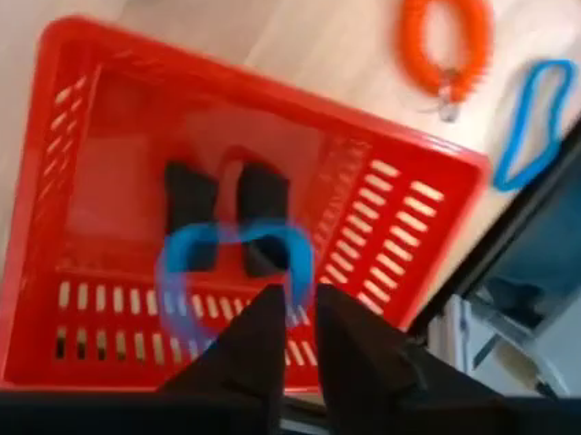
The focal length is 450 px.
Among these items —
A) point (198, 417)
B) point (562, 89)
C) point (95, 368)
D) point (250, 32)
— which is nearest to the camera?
point (198, 417)

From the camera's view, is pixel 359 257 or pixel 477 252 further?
pixel 477 252

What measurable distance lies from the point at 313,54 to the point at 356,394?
0.145m

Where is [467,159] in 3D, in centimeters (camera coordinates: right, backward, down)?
(6.2, -16.2, -2.1)

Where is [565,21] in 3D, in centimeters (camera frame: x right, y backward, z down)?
(13.5, -23.1, -9.7)

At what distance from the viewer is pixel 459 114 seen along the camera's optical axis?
0.230 metres

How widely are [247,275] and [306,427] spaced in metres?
0.116

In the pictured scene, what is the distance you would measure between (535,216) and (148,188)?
0.237 metres

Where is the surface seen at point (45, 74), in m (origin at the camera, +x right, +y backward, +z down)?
(-0.056, -0.097, -0.033)

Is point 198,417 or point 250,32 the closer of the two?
point 198,417

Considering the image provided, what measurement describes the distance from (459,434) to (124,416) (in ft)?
0.105

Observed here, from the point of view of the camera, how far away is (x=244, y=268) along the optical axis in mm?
209

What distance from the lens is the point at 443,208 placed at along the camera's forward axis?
182 millimetres

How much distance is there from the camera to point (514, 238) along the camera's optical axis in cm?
29.0

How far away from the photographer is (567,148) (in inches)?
10.85

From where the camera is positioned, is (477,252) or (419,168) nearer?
(419,168)

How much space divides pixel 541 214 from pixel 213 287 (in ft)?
0.702

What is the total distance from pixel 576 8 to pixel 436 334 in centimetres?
19.3

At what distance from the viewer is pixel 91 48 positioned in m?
0.105

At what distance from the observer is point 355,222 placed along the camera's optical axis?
8.44 inches

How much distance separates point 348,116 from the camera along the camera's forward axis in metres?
0.135

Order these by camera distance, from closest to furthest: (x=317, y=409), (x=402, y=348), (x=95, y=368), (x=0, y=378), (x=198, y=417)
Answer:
1. (x=198, y=417)
2. (x=402, y=348)
3. (x=0, y=378)
4. (x=95, y=368)
5. (x=317, y=409)

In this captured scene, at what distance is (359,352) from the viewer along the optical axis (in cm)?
7.2
